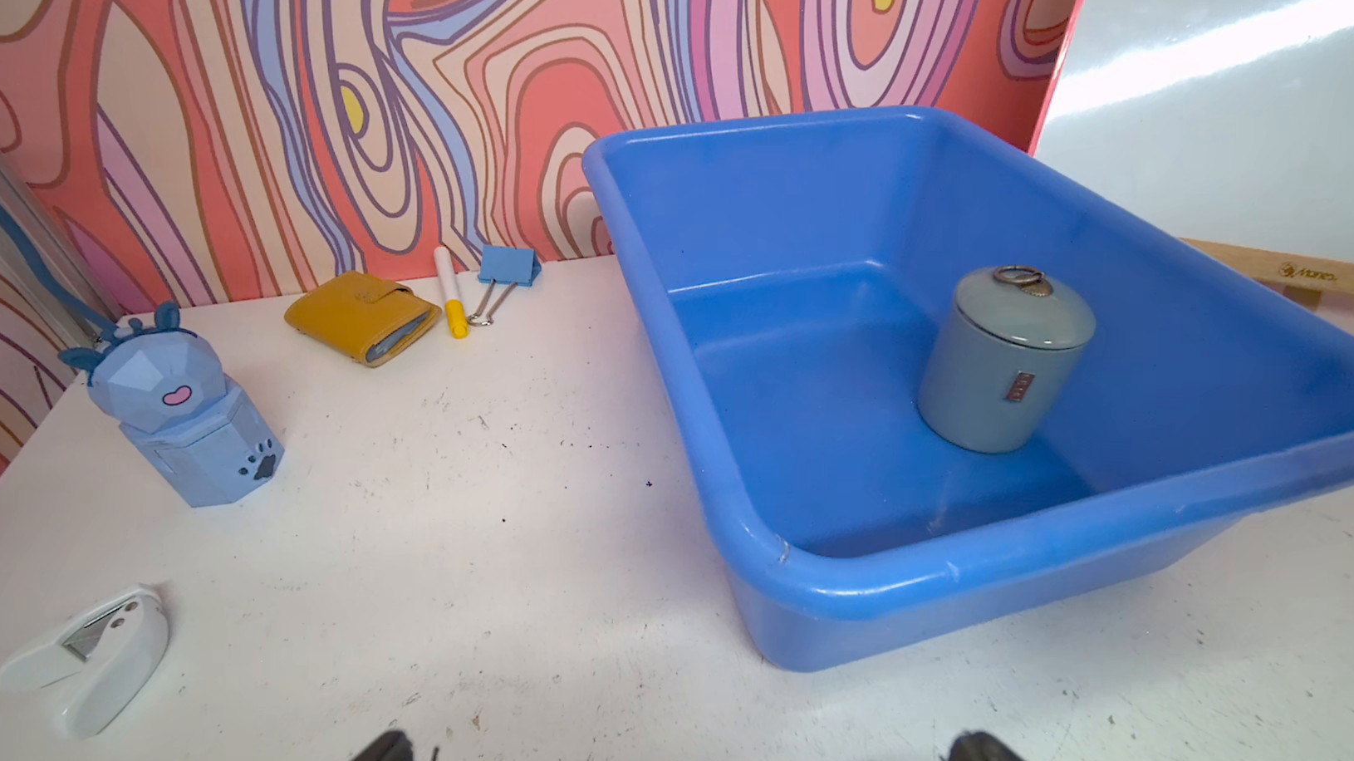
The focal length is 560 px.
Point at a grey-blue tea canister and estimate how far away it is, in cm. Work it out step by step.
Location: (1018, 326)
Edges: (943, 325), (1059, 392)
Span in pixels = √((1059 − 943)² + (392 − 325)²) = 134 px
Real span ≈ 7.8 cm
Depth = focal length × real span / span in pixels = 560 × 7.8 / 134 = 32.6 cm
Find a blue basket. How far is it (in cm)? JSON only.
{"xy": [802, 233], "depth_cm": 49.9}
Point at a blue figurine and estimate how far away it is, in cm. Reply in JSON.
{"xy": [188, 417], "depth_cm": 31.4}
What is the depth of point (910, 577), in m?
0.171
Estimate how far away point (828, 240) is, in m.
0.509
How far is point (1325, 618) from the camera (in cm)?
29.5
